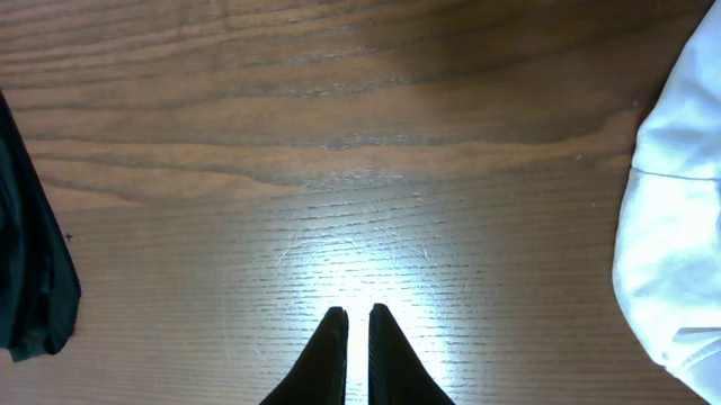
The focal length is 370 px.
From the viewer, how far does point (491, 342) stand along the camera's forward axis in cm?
19.5

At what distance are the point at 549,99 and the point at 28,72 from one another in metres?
0.276

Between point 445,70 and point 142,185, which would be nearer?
point 445,70

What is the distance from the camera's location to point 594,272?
0.580ft

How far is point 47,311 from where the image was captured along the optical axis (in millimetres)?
241

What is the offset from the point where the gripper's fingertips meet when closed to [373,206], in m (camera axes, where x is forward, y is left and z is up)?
(0.094, -0.009, 0.032)

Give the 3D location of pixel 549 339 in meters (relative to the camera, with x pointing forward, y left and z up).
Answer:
(0.189, -0.100, -0.072)

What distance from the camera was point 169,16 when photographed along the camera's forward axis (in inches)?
7.21

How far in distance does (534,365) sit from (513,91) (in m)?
0.142

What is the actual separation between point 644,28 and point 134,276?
0.294 metres

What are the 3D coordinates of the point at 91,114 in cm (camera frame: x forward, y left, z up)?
(20.4, 15.0, 4.9)

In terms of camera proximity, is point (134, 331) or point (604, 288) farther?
point (134, 331)

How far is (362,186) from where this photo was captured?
0.613 feet

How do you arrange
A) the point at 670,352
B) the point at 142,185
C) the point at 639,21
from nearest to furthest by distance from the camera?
the point at 639,21, the point at 670,352, the point at 142,185

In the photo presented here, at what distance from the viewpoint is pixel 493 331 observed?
193 millimetres

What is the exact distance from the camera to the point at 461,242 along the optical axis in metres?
0.185

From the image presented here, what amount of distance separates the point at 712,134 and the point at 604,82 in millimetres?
44

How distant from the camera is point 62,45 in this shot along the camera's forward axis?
0.197m

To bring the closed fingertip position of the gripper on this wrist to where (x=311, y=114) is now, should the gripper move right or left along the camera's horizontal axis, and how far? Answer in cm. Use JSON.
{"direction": "left", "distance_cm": 2.3}

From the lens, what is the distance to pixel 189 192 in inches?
8.07

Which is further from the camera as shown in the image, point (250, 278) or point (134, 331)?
point (134, 331)

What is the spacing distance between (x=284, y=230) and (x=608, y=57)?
17.2cm

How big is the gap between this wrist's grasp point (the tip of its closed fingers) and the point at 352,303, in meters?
0.111

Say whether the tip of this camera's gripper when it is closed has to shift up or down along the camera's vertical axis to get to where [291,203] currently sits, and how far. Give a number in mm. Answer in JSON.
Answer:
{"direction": "up", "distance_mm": 34}

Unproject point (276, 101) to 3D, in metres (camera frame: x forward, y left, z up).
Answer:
(0.184, 0.041, 0.050)

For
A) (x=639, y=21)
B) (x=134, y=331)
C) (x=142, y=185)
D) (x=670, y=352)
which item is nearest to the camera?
(x=639, y=21)

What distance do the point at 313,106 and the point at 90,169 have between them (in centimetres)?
14.2
